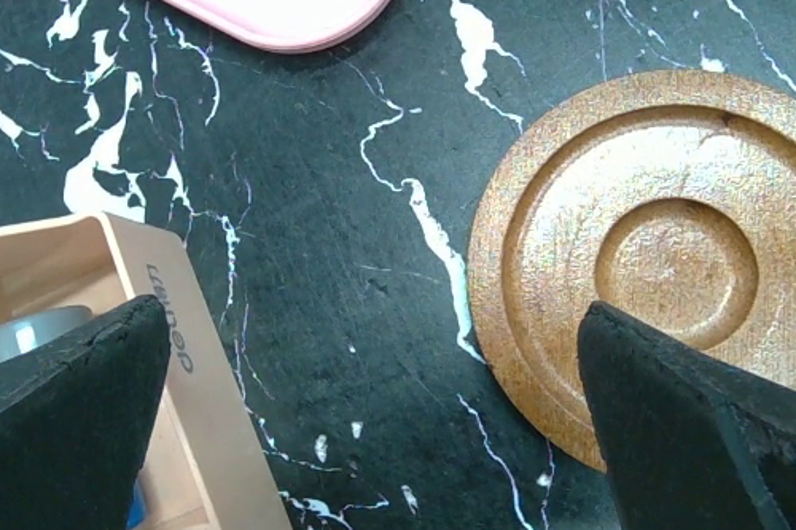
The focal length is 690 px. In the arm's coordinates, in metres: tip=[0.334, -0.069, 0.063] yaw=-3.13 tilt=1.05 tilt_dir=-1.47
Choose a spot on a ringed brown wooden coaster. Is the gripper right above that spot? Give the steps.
Ringed brown wooden coaster: at (688, 202)
Spot straight below the gripper: (401, 322)
Error right in the picture ≈ 0.078 m
Error up in the picture ≈ 0.031 m
Picture right, in the arm's axes = (cos(yaw), sin(yaw)) = (cos(-3.13), sin(-3.13)) = (-1.000, -0.012)
Picture up, in the arm's axes = (-sin(yaw), cos(yaw)) = (0.012, -1.000)
Move = error right × picture right + error up × picture up = 0.078 × (-1.000, -0.012) + 0.031 × (0.012, -1.000) = (-0.078, -0.032) m
Target = tip + move = (0.334, -0.069) + (-0.078, -0.032) = (0.256, -0.101) m
Distance to move = √((-0.078)² + (-0.032)²) = 0.084 m
Lined up (within 0.02 m)? 0.084 ≥ 0.02, so no
